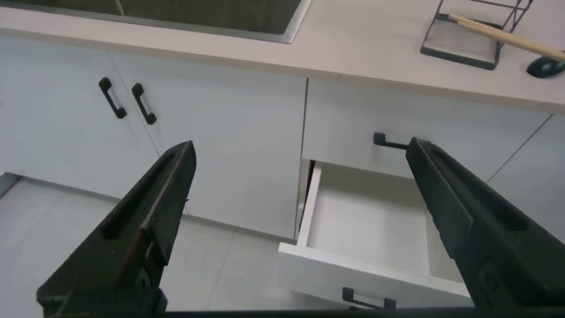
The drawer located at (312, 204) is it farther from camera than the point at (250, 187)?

Nope

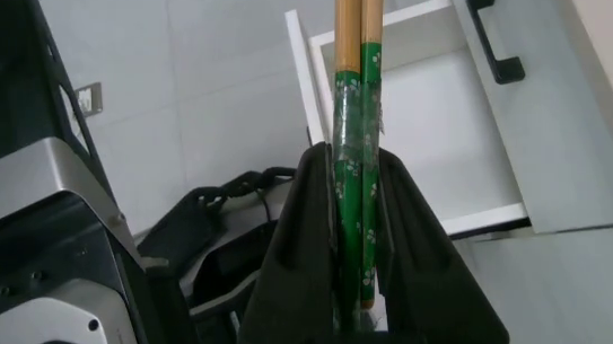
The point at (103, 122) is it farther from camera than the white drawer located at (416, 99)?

Yep

